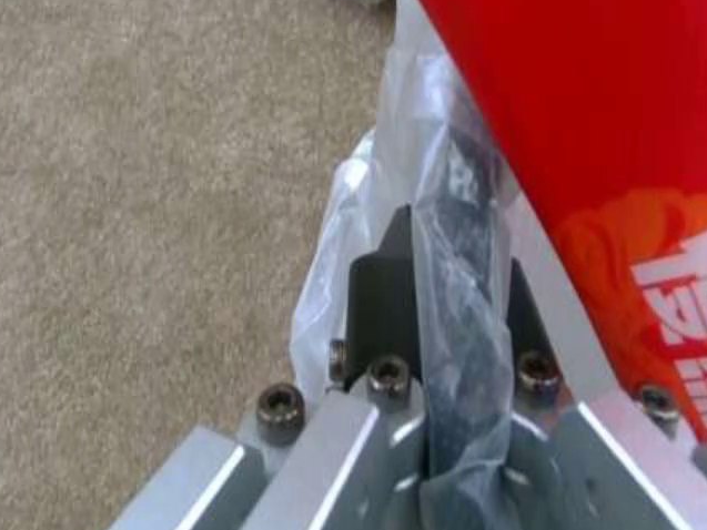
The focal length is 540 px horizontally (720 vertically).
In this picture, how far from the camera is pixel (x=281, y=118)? The depth is 38.5 centimetres.
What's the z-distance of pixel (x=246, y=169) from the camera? Pixel (x=246, y=169) sits about 37.1 centimetres away.
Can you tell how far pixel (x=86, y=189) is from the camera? It's roughly 35.4 centimetres from the lens.
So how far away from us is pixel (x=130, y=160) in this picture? Estimated at 36.3 centimetres.
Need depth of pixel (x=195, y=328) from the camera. Roughly 33.8 centimetres from the viewpoint.
